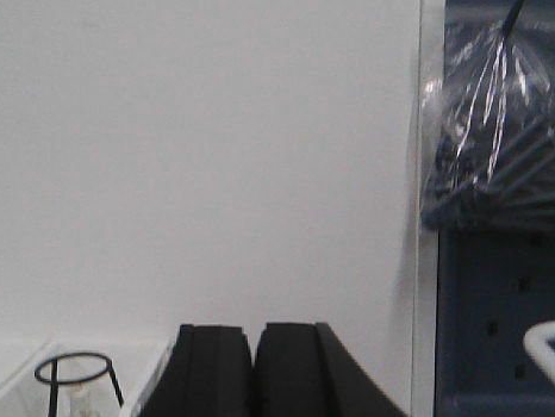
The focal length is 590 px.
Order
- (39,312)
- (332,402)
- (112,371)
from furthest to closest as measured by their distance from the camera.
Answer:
(39,312)
(112,371)
(332,402)

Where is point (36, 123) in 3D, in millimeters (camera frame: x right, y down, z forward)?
(-302, -107, 730)

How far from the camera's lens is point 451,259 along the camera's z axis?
71.3 centimetres

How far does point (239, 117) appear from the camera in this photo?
0.726 metres

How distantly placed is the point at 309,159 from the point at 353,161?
0.054 metres

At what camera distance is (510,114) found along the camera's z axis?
0.657 metres

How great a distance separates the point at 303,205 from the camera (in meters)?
0.739

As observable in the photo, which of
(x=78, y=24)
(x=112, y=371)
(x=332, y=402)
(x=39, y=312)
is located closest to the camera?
(x=332, y=402)

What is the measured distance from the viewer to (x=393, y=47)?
714mm

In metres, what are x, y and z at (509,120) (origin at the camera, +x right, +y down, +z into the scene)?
(0.250, -0.095, 0.655)

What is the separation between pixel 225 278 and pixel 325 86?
0.888 feet

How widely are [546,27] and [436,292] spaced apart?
32.8 centimetres

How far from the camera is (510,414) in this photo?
27.72 inches

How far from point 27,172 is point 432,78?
0.508 m

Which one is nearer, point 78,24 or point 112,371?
point 112,371

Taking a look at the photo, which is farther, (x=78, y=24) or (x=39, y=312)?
(x=39, y=312)

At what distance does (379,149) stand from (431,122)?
72mm

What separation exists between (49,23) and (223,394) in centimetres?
72.6

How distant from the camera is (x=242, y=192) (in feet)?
2.421

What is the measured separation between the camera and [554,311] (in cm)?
72.0

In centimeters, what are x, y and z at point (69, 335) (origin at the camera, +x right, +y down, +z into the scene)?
(-27.4, 16.8, 77.0)

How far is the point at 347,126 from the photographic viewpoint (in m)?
0.726

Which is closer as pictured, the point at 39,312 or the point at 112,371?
the point at 112,371
